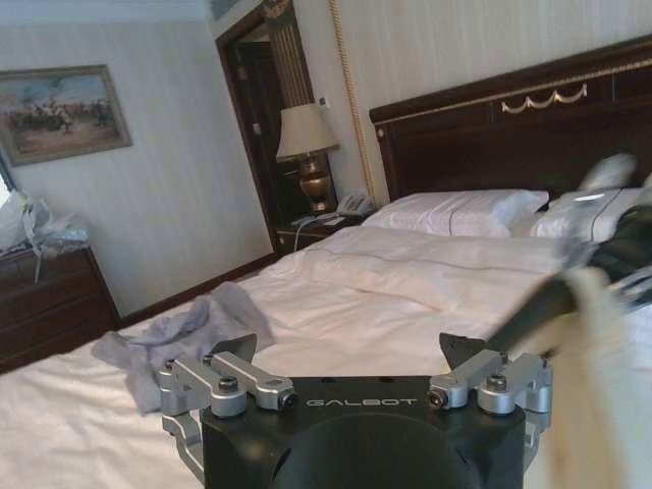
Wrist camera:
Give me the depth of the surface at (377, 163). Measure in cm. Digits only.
260.6

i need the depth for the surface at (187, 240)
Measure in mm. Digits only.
3586

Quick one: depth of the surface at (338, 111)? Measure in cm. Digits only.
270.5

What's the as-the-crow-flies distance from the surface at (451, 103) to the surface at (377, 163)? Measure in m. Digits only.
0.684

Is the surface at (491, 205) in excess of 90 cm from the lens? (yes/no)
Yes.

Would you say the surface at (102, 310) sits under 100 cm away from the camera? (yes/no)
No.

